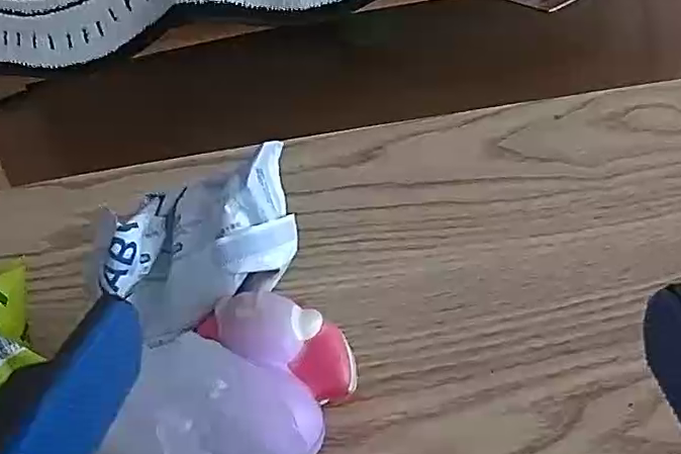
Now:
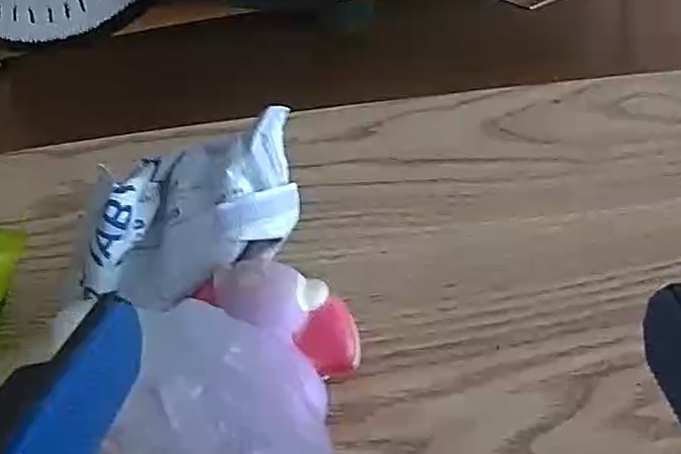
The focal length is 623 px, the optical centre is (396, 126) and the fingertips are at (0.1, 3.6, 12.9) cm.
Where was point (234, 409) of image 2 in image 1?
[223, 438]
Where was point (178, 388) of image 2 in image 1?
[172, 418]
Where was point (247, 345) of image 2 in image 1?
[234, 379]
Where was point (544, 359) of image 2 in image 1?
[537, 380]
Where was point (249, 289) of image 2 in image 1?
[245, 321]
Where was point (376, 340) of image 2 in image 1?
[373, 364]
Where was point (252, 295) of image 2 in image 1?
[248, 327]
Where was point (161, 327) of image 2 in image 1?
[159, 365]
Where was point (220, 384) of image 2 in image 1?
[210, 416]
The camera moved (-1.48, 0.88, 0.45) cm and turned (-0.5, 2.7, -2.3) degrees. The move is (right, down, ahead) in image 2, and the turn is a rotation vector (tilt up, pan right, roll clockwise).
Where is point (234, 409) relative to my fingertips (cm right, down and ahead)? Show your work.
Match in image 1: (223, 438)
Lens distortion: too large to triangulate
Estimated depth ≈ 12.7 cm
Right of the camera ≈ -3.7 cm
Down from the camera ≈ 6.4 cm
Offset = (right, down, depth) − fingertips = (-3.7, 6.4, 12.7) − (0.1, 3.6, 12.9) = (-3.8, 2.8, -0.2) cm
Would the fingertips close on that exact spot? no
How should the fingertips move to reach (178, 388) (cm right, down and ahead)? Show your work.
Match in image 1: (172, 418)
Lens distortion: too large to triangulate
Estimated depth ≈ 13.1 cm
Right of the camera ≈ -5.2 cm
Down from the camera ≈ 6.2 cm
Offset = (right, down, depth) − fingertips = (-5.2, 6.2, 13.1) − (0.1, 3.6, 12.9) = (-5.3, 2.6, 0.2) cm
Would the fingertips close on that exact spot? no
